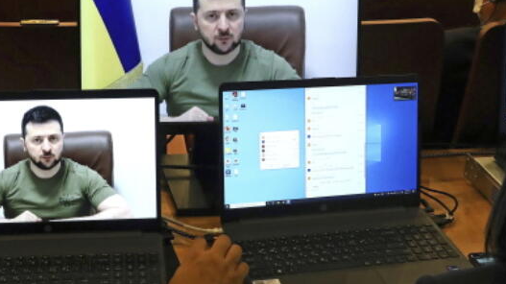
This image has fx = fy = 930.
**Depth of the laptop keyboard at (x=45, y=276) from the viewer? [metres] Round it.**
1.38

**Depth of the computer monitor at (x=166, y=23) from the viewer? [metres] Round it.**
1.68

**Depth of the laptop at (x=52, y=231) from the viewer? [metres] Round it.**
1.46

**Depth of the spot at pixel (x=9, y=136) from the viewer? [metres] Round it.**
1.44

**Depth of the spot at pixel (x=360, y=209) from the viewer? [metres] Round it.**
1.55

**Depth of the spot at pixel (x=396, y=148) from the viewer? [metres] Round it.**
1.56

